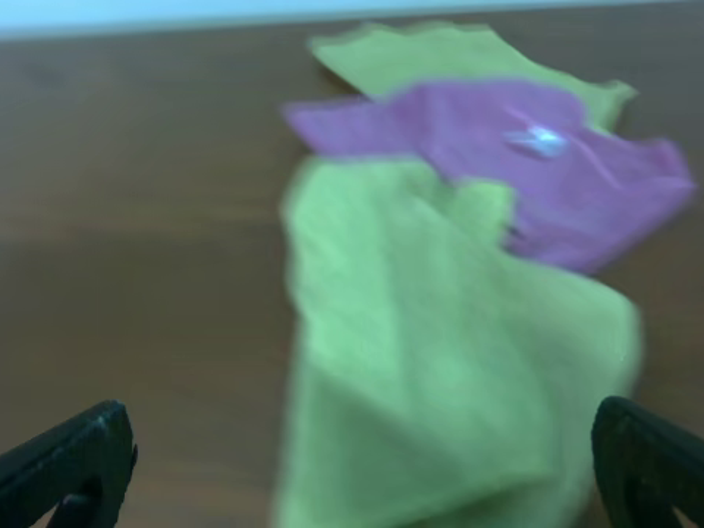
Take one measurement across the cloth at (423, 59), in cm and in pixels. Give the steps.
True size ~ 31.8 cm
Edges: (310, 43), (635, 91)
Apparent size = sqrt((635 - 310)**2 + (91 - 43)**2) = 329 px
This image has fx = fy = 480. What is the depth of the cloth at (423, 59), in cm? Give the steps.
Distance = focal length * true size / apparent size = 480 * 31.8 / 329 = 46.4 cm
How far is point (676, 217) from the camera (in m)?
0.311
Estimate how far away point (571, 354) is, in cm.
23.5
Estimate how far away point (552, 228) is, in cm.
26.5
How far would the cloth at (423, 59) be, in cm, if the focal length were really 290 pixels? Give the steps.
Distance = focal length * true size / apparent size = 290 * 31.8 / 329 = 28.0 cm
